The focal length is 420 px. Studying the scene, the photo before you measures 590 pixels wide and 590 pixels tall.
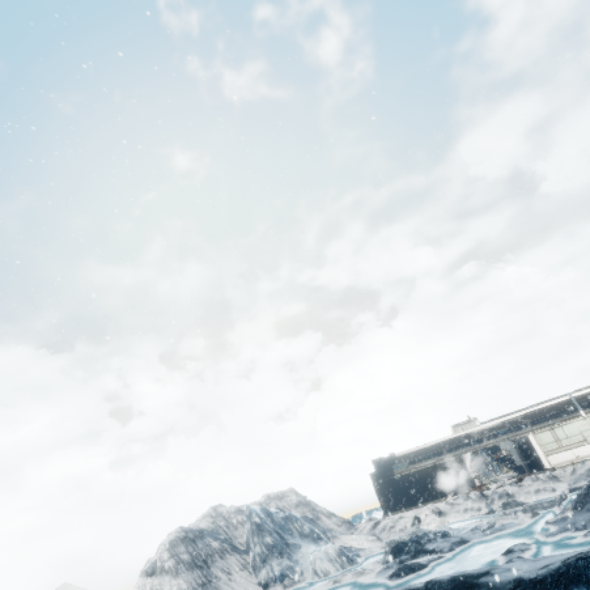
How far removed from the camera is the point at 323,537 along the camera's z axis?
3138 cm

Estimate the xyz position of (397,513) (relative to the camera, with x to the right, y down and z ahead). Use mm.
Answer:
(8767, 19661, 38021)

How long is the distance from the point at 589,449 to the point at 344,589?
22.7 m

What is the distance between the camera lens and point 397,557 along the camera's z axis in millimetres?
23326

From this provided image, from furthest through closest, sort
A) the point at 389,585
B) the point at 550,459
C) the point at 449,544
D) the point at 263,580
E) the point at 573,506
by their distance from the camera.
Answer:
the point at 550,459 > the point at 263,580 > the point at 449,544 > the point at 573,506 > the point at 389,585

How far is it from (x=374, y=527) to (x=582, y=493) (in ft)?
59.0

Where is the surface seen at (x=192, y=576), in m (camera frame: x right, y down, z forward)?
(-6.61, 17.91, 25.38)

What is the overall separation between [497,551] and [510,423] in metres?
19.6

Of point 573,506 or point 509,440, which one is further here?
point 509,440

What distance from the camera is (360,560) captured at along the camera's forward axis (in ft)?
88.7

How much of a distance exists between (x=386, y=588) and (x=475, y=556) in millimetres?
4908

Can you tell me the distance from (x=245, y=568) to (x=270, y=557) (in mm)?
1897

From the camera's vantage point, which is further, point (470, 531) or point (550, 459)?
point (550, 459)

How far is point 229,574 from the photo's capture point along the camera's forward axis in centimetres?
2714

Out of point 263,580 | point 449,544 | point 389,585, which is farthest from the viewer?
point 263,580

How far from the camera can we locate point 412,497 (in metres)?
38.4

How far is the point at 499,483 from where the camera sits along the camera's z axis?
34534 mm

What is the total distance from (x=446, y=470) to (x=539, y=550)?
1992 cm

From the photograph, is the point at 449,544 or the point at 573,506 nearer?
the point at 573,506

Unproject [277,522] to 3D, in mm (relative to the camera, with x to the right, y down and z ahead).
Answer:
(-1564, 17976, 32310)

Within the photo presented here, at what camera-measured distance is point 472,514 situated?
3088 cm

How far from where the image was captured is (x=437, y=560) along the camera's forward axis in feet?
69.1

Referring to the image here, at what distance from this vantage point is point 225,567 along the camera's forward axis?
27.7 meters
